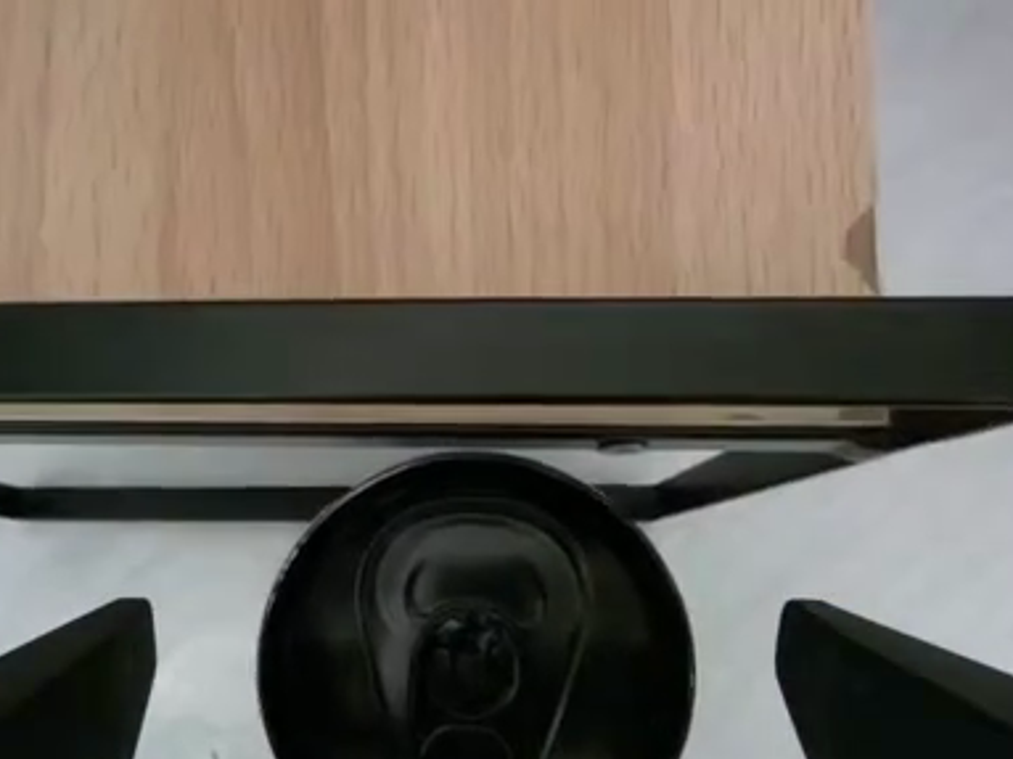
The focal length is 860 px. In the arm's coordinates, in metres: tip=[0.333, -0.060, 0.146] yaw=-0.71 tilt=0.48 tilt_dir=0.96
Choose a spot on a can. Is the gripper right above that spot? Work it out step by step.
Can: at (474, 667)
Spot straight below the gripper: (459, 634)
Error right in the picture ≈ 0.002 m
Error up in the picture ≈ -0.004 m
Picture right, in the arm's axes = (cos(yaw), sin(yaw)) = (cos(-0.71), sin(-0.71)) = (0.758, -0.652)
Picture up, in the arm's axes = (-sin(yaw), cos(yaw)) = (0.652, 0.758)
Move = error right × picture right + error up × picture up = 0.002 × (0.758, -0.652) + (-0.004) × (0.652, 0.758) = (-0.001, -0.004) m
Target = tip + move = (0.333, -0.060) + (-0.001, -0.004) = (0.332, -0.064) m
Distance to move = √((-0.001)² + (-0.004)²) = 0.004 m
Lined up (within 0.02 m)? 0.004 < 0.02, so yes
